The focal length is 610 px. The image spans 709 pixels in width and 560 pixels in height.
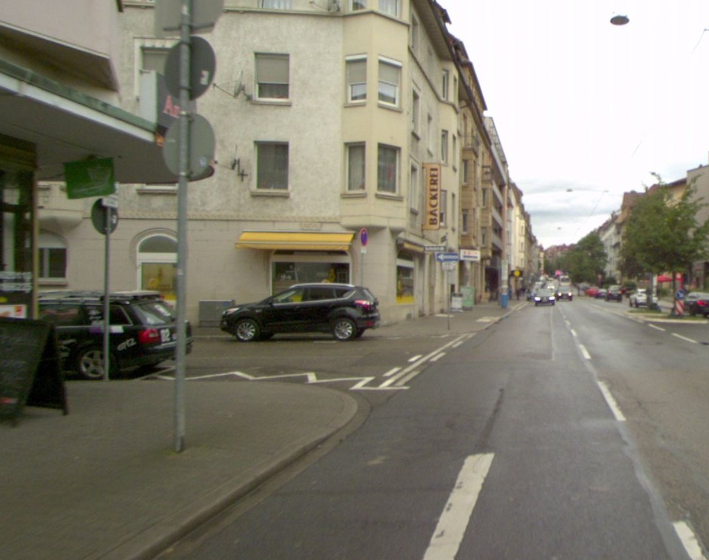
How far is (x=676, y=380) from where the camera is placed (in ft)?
31.5

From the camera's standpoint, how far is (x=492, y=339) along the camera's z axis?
18108 millimetres

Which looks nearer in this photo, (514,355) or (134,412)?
(134,412)

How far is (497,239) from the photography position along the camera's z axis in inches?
2454

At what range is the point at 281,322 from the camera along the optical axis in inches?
753

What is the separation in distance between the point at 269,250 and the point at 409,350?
804 centimetres

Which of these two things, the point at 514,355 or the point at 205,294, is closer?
the point at 514,355

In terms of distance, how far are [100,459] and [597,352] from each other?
441 inches

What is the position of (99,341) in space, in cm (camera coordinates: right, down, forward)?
(-410, 111, 1269)

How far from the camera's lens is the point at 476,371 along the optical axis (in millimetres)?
11943

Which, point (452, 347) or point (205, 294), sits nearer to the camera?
point (452, 347)

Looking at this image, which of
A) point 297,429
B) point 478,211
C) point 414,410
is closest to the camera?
point 297,429

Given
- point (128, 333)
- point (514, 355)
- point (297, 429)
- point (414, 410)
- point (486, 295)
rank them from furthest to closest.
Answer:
point (486, 295) > point (514, 355) > point (128, 333) > point (414, 410) > point (297, 429)

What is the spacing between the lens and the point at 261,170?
24.5 m

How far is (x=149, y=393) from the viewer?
10.9 metres

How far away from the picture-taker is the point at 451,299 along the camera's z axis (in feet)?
115

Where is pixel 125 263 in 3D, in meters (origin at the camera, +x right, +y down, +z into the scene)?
(-7.26, -0.52, 24.93)

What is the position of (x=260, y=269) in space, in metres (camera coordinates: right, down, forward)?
(-2.88, -0.34, 23.88)

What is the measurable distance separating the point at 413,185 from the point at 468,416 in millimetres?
19830

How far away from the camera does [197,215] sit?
24316 mm

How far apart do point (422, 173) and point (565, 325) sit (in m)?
9.27

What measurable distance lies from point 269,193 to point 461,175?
18007 mm

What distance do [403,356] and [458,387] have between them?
4.77 metres
